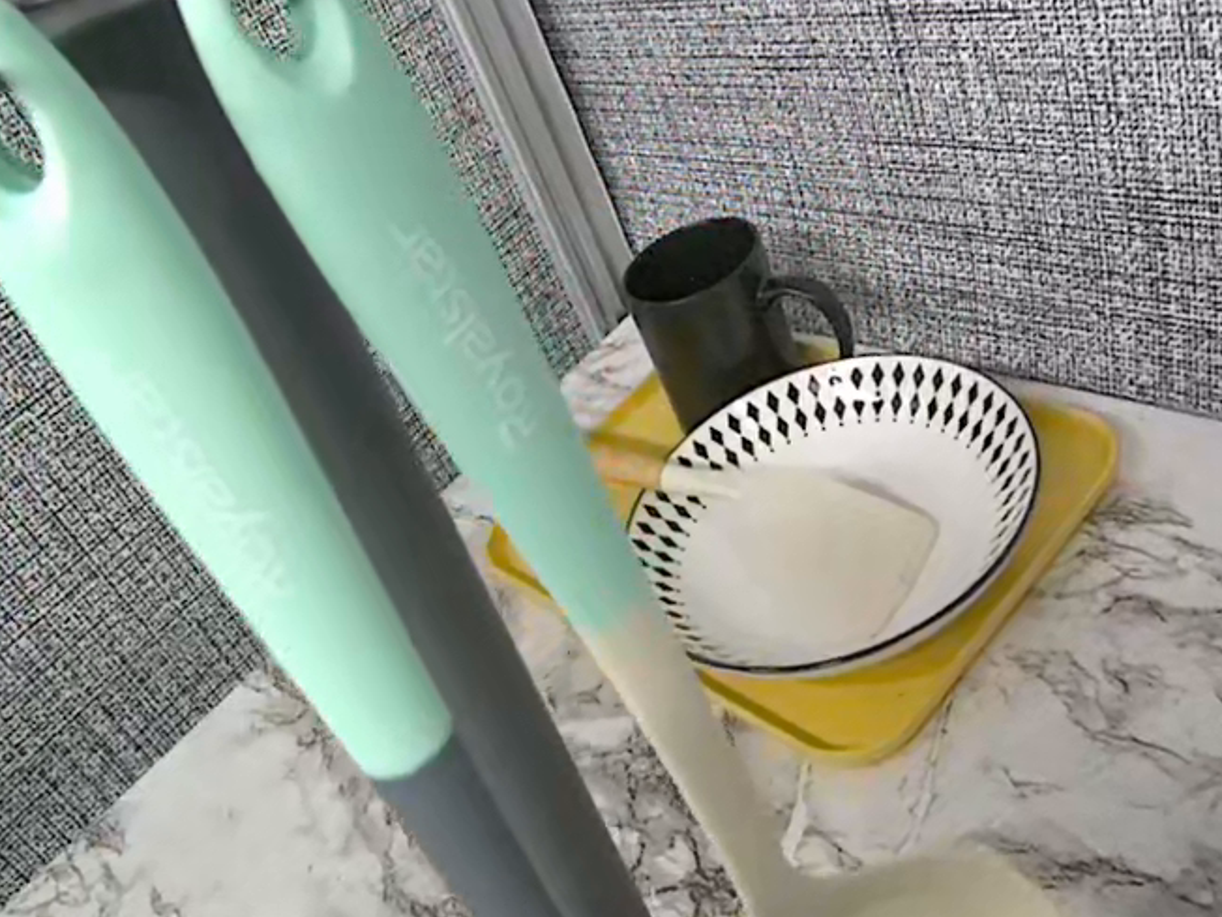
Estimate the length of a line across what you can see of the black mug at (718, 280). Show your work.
Real span ≈ 10.2 cm
Edges: (690, 223), (769, 380)
Span in pixels = √((769 - 690)² + (380 - 223)²) = 176 px
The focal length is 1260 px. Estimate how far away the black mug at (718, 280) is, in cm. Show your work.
Depth = focal length · real span / span in pixels = 1260 · 10.2 / 176 = 73.0 cm
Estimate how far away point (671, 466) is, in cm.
68.3
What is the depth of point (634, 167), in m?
0.879
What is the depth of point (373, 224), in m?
0.152
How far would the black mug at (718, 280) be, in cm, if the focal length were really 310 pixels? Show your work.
Depth = focal length · real span / span in pixels = 310 · 10.2 / 176 = 18.0 cm
